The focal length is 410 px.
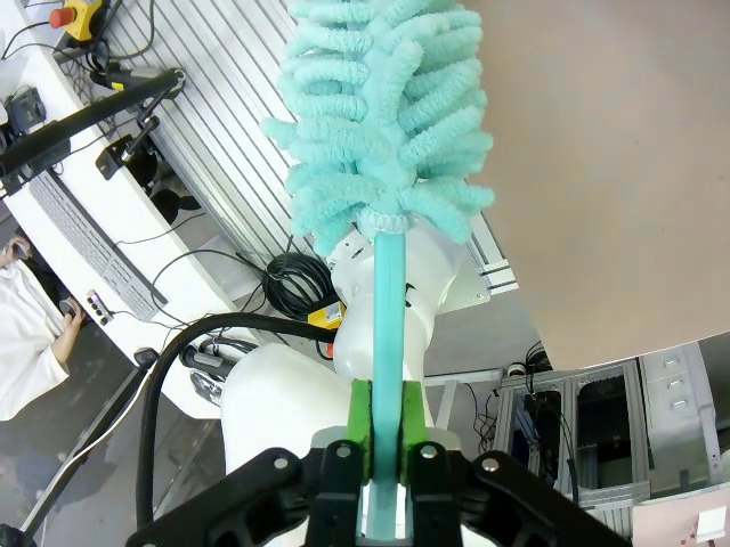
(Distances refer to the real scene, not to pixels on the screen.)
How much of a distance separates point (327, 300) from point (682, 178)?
0.592 meters

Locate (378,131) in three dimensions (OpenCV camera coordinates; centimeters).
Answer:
(0.4, -4.0, 10.4)

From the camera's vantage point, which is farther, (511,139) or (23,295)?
(23,295)

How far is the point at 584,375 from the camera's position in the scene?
142.7 cm

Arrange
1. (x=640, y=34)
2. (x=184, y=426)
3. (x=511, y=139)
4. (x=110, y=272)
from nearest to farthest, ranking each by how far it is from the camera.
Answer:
(x=640, y=34)
(x=511, y=139)
(x=110, y=272)
(x=184, y=426)

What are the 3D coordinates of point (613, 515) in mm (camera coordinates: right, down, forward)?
(840, 784, 1050)

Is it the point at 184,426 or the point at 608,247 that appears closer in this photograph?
the point at 608,247

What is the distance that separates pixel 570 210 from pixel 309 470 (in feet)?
1.234

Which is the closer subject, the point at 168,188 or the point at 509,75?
the point at 509,75

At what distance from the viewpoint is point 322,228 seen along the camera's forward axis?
11.7 centimetres

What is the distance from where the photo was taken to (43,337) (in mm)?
1069

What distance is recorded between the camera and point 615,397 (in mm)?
1347

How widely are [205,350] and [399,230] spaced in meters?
0.819

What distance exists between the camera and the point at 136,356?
0.989 meters

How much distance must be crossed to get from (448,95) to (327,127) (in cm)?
3.4

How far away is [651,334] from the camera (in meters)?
0.426

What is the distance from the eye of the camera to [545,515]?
77 millimetres

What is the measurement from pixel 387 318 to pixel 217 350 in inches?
30.64

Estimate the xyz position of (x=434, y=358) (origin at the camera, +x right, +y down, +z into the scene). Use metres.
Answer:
(0.322, 0.344, 1.854)

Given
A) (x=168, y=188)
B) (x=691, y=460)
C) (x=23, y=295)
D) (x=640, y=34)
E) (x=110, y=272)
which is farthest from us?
(x=691, y=460)

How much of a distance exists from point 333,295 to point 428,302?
0.264 meters

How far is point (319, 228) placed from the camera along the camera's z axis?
0.117 meters

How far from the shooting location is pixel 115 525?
6.229 ft
